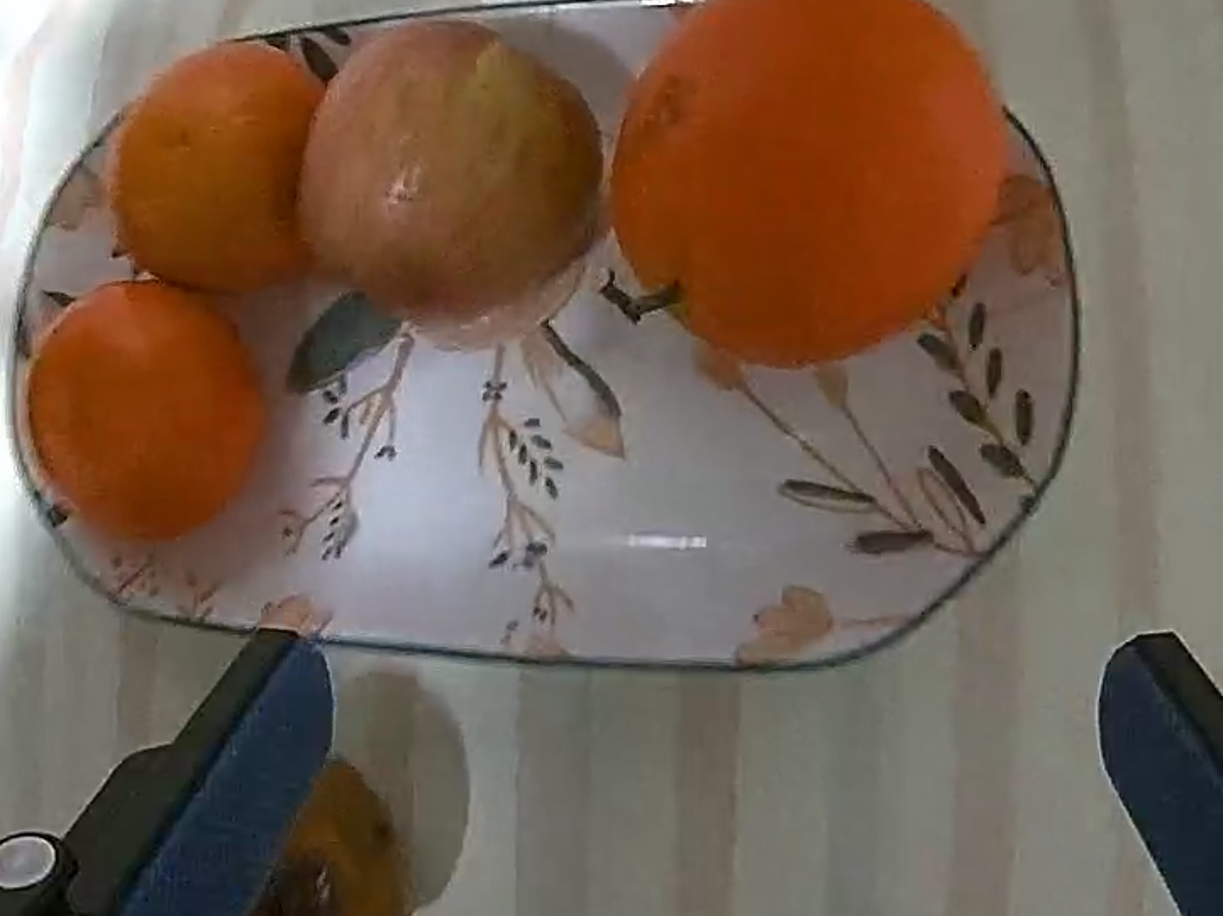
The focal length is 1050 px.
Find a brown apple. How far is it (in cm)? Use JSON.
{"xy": [449, 156], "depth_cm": 19.9}
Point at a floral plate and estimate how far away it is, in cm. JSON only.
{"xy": [610, 493], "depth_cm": 24.3}
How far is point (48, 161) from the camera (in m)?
0.296
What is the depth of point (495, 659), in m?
0.218
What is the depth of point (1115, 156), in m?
0.257
